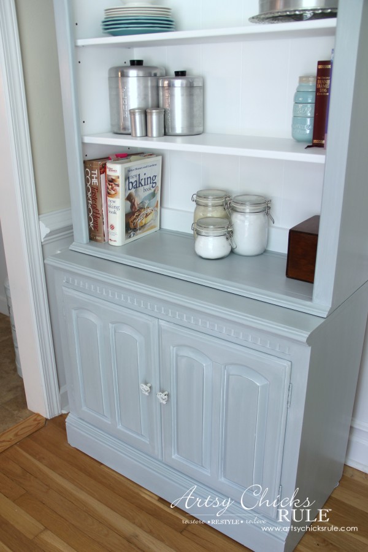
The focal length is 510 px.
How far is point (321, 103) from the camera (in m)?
1.361
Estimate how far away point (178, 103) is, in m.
1.675
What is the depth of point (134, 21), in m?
1.562
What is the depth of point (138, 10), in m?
1.554
